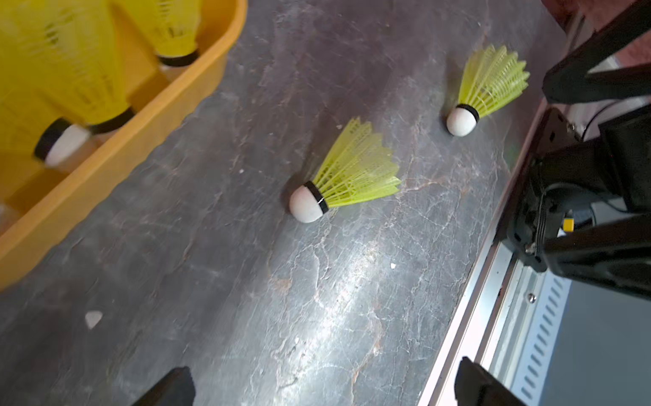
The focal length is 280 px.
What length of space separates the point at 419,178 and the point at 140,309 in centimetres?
24.9

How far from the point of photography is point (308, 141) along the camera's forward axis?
245mm

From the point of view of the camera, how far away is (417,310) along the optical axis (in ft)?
0.827

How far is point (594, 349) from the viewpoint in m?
0.328

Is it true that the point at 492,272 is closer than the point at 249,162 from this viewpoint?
No

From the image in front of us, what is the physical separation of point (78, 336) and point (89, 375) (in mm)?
22

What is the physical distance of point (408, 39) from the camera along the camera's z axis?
0.313m

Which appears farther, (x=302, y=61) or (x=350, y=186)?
(x=302, y=61)

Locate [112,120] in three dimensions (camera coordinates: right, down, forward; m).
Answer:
(-0.121, -0.044, 0.164)

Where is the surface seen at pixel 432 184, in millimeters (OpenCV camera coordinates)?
(107, -16, 287)

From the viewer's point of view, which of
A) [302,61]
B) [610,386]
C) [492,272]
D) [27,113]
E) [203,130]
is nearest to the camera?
[27,113]

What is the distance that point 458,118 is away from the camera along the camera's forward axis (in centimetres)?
29.2

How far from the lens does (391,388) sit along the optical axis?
0.228 m

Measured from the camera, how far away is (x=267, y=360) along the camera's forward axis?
0.198m

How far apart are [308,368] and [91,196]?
173 mm

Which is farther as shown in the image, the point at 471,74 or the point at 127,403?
the point at 471,74

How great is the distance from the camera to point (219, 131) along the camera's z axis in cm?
21.8

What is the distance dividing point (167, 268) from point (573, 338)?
423 mm

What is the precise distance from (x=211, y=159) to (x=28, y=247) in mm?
109

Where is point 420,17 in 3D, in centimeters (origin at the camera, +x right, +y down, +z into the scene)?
(10.6, -19.2, 32.7)

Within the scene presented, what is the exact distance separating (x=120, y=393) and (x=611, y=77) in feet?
0.996

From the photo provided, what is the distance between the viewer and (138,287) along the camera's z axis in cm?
17.9

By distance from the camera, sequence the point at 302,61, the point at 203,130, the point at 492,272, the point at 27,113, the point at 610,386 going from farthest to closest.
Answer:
the point at 610,386 > the point at 492,272 > the point at 302,61 > the point at 203,130 > the point at 27,113
